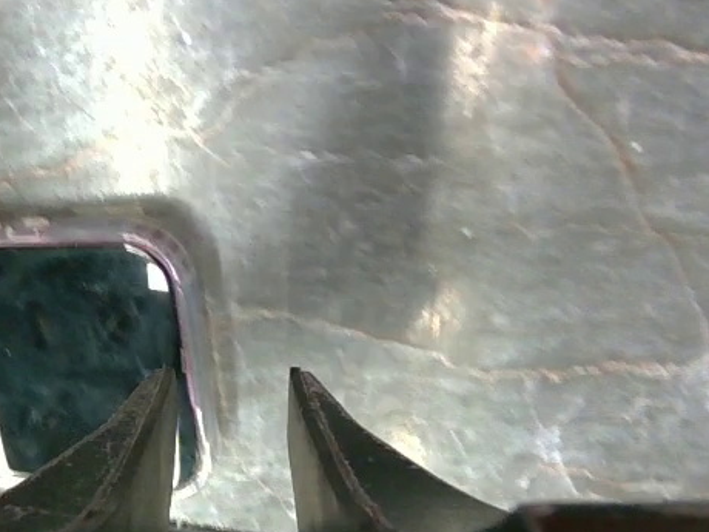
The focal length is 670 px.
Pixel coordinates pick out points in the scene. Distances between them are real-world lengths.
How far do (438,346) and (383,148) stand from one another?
0.160 feet

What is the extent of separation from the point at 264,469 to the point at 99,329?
0.061 meters

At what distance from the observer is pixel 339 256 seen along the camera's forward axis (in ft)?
0.497

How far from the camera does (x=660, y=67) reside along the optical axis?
0.443 feet

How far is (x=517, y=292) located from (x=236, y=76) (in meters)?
0.076

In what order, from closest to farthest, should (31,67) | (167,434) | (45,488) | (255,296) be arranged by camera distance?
(45,488) → (167,434) → (31,67) → (255,296)

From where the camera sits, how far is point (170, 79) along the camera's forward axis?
13.5 cm

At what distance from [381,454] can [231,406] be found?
3.17 inches

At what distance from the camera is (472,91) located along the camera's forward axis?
13.7 centimetres

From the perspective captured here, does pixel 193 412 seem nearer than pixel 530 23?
No

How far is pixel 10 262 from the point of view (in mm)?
143

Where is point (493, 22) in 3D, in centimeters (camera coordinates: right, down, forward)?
(2.5, -4.5, 13.2)

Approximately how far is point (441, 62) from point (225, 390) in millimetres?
92

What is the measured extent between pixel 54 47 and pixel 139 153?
2.8cm

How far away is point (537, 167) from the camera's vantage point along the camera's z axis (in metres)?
0.143

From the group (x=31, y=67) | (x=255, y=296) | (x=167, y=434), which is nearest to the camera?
(x=167, y=434)

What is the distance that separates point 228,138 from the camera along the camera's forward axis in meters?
0.140

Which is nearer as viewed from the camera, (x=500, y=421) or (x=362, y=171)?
(x=362, y=171)

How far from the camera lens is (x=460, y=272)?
0.152m

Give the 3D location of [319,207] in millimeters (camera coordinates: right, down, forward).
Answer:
(-8, -13, 147)

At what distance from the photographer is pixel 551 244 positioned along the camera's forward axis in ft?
0.490

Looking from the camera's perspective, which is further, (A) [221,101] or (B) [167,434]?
(A) [221,101]

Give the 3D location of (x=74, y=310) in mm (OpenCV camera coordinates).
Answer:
(-66, 10, 148)
